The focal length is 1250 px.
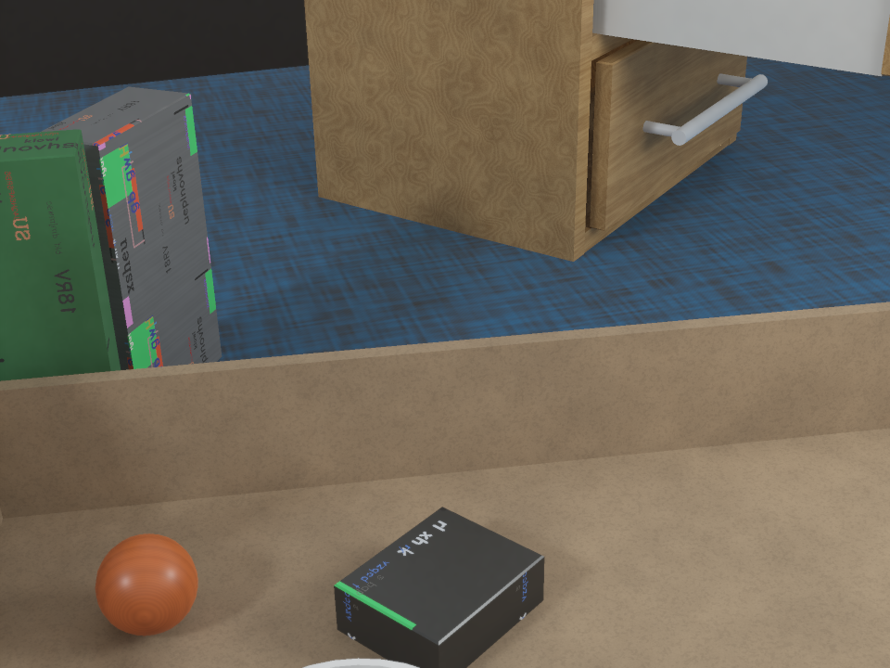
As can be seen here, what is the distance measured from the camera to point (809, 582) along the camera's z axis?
0.563 metres

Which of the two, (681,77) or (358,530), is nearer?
(358,530)

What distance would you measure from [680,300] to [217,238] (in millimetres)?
337

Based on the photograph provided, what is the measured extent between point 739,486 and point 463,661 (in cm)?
18.9

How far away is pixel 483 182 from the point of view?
2.903 feet

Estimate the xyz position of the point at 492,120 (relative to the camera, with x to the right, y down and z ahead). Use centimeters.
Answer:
(3.3, -14.6, 85.9)

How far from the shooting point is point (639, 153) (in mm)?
887

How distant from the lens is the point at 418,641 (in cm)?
50.3

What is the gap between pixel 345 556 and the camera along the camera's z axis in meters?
0.585

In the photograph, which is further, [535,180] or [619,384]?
[535,180]

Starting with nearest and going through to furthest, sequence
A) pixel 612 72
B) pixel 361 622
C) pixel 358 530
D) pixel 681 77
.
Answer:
pixel 361 622
pixel 358 530
pixel 612 72
pixel 681 77

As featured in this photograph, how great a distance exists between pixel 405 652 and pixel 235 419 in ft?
0.514

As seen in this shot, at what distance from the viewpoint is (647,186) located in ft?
3.000

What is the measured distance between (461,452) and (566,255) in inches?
10.62

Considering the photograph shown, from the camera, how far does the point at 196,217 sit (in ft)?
2.316

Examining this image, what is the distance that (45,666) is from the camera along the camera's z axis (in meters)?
0.525

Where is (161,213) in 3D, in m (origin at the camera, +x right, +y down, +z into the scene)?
(-0.152, -0.064, 0.673)

